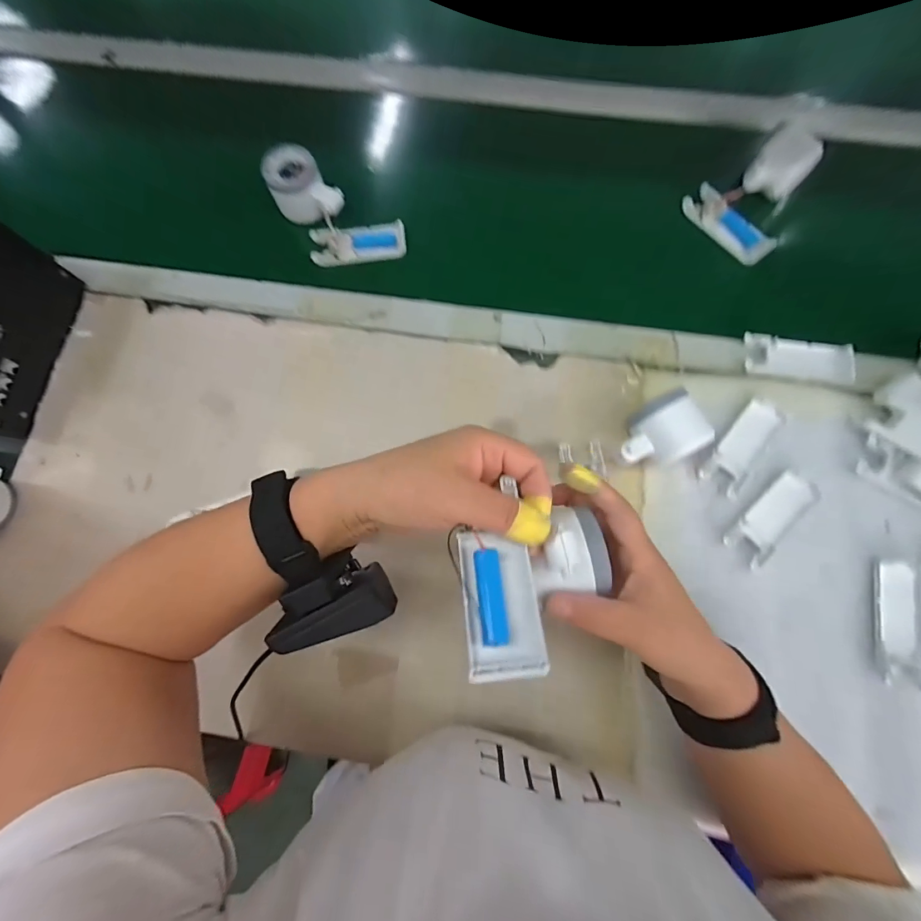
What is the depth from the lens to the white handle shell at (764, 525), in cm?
39.9
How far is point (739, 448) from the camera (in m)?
0.408
